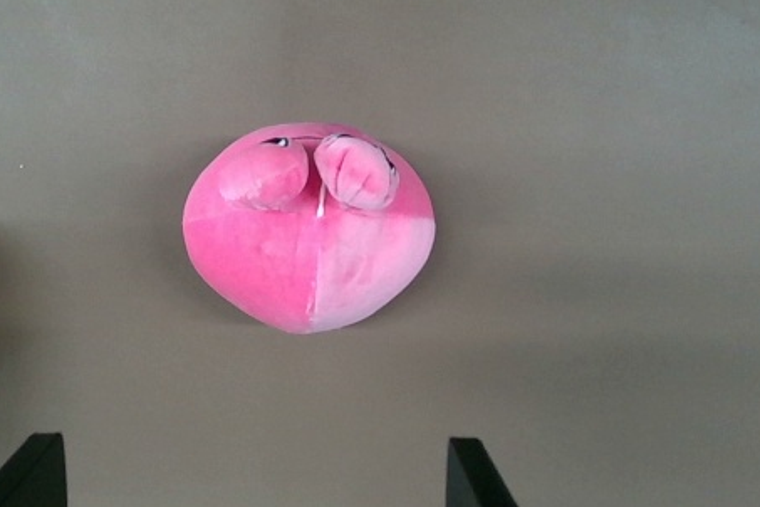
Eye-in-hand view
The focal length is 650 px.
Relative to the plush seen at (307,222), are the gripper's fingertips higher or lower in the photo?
Lower.
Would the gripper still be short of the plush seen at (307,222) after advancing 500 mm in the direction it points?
No.
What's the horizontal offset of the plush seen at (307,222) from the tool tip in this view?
Right by 14 mm.
